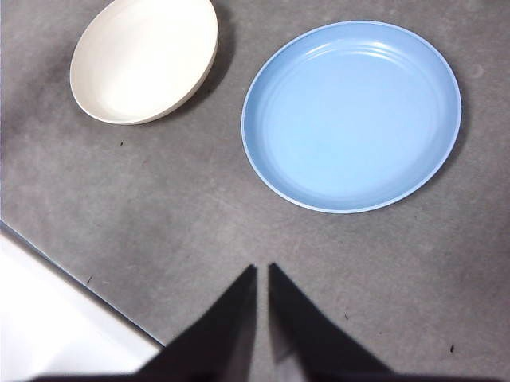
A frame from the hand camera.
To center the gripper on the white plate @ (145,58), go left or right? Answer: Left
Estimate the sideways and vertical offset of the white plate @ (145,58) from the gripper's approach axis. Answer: Left 14.5 centimeters, then up 6.2 centimeters
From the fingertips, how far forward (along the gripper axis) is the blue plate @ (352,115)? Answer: 25.4 centimeters
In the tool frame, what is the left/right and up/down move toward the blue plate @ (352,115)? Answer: Right 9.0 centimeters, then up 1.2 centimeters
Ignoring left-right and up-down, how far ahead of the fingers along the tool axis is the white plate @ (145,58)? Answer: 37.7 centimeters
